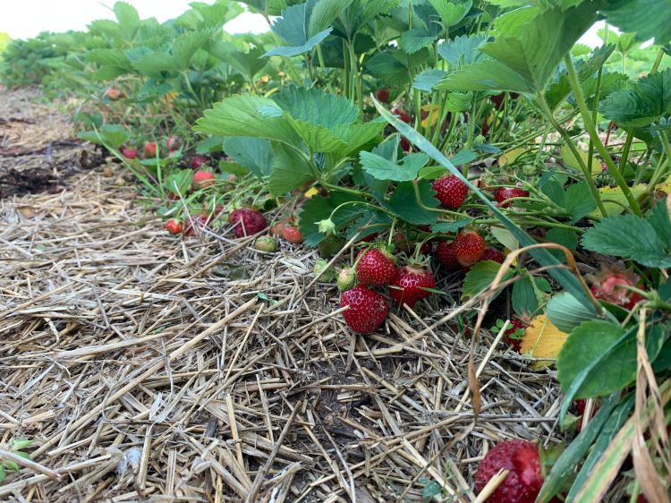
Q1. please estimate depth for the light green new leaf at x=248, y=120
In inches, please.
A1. 18.6 inches

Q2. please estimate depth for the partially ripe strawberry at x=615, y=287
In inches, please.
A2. 15.3 inches

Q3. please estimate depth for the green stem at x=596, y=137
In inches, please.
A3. 17.5 inches

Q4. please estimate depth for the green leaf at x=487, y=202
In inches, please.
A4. 14.8 inches

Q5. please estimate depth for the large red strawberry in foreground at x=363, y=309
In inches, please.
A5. 19.5 inches

